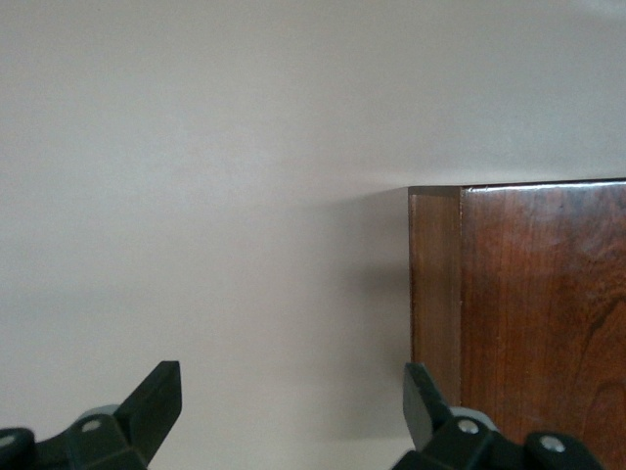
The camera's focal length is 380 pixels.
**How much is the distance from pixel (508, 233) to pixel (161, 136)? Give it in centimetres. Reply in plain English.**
Taking depth into account, pixel (508, 233) and pixel (161, 136) are 48.2 cm apart.

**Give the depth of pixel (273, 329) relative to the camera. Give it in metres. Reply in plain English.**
The camera sees pixel (273, 329) at a depth of 0.599 m.

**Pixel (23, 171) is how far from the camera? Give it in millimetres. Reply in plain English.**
The estimated depth of pixel (23, 171) from the camera is 569 mm.

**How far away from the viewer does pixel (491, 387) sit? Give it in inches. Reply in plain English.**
The distance from the camera to pixel (491, 387) is 15.1 in.

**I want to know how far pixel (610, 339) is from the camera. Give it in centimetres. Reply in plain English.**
In camera coordinates, pixel (610, 339) has a depth of 37.6 cm.

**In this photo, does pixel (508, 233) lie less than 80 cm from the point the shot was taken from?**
yep

